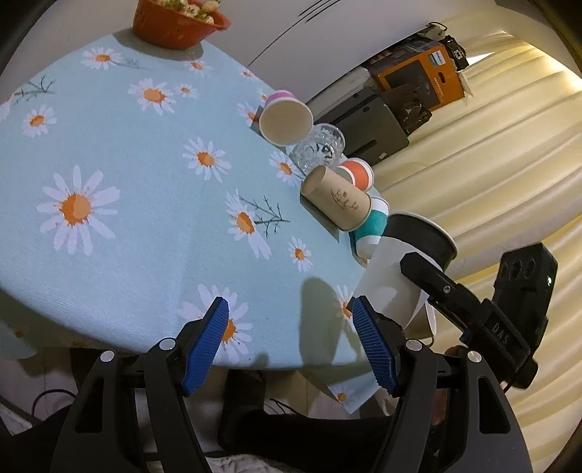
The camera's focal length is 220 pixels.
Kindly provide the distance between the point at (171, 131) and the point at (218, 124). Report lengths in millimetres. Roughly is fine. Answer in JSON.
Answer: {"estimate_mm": 72}
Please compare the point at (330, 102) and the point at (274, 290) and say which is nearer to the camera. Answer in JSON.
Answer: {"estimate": "point at (274, 290)"}
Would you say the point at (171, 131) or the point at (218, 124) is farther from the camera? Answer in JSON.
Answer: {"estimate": "point at (218, 124)"}
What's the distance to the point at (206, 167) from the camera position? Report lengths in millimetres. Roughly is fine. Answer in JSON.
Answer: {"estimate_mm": 197}
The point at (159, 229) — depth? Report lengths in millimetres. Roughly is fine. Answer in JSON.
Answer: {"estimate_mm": 141}
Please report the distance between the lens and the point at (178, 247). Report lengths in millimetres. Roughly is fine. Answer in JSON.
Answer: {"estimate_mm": 148}
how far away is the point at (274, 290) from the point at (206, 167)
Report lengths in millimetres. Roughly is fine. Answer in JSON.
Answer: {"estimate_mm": 134}
